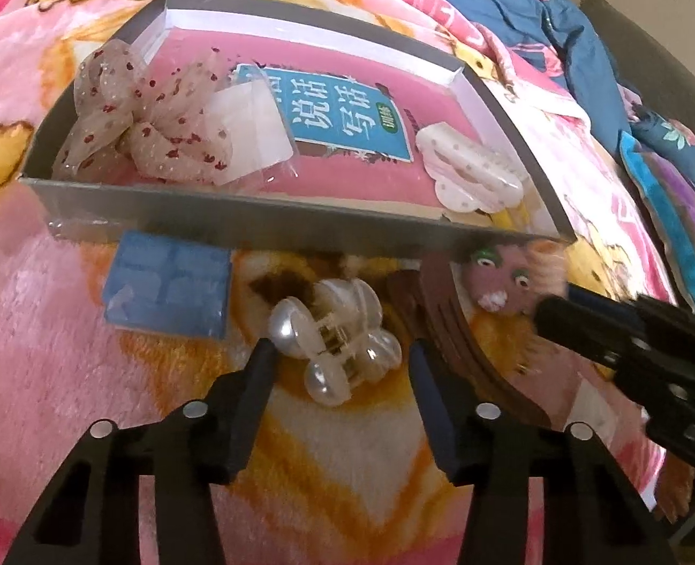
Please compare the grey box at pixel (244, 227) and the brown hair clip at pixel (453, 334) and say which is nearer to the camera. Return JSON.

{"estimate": "grey box"}

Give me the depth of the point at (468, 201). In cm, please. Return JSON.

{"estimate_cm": 19.4}

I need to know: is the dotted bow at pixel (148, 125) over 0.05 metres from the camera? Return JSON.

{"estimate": true}

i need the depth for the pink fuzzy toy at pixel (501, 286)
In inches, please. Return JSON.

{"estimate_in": 6.0}

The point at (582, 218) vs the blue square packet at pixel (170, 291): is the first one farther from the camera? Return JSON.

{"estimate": true}

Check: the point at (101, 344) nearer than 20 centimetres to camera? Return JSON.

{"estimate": true}

